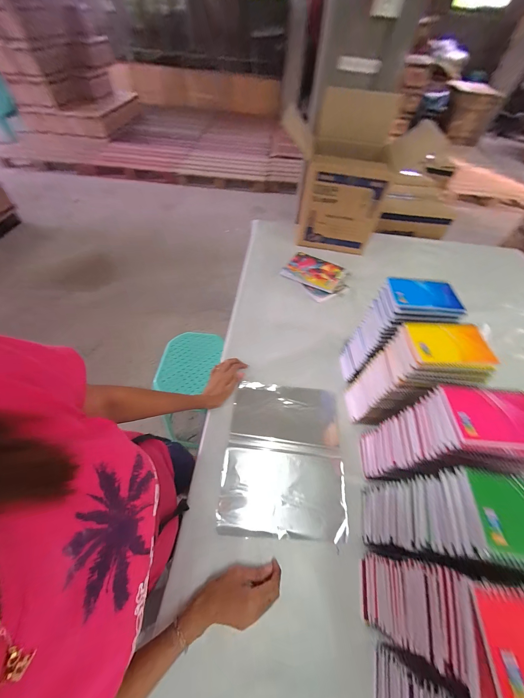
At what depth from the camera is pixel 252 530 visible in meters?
0.466

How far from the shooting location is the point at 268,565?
0.433 meters

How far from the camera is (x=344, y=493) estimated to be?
51.2 cm

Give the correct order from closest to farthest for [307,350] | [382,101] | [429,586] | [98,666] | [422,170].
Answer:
[98,666] < [429,586] < [307,350] < [382,101] < [422,170]

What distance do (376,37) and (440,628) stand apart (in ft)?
4.008

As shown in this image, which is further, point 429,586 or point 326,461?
point 326,461

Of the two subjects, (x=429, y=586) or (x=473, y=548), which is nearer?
(x=473, y=548)

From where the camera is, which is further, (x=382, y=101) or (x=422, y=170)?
(x=422, y=170)

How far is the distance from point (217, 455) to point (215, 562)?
0.179 meters

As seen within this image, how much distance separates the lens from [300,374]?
68.0cm

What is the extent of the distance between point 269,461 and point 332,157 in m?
0.992

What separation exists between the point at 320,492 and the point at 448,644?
10.23 inches

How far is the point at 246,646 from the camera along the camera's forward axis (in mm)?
392

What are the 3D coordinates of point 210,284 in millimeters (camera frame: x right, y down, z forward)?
(-454, -566, 2150)

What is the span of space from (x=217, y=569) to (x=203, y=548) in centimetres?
4.1

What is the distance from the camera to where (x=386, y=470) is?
47.2cm

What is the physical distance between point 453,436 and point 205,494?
0.438 metres

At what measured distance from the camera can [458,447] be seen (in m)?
0.326

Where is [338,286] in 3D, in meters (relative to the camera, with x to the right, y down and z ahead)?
(0.265, -0.216, 0.844)

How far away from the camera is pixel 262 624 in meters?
0.410

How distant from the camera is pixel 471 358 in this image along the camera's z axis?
0.393m

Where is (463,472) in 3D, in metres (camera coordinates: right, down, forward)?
(0.249, 0.153, 0.303)

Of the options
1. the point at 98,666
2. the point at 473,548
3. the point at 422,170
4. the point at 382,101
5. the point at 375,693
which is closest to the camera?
the point at 98,666
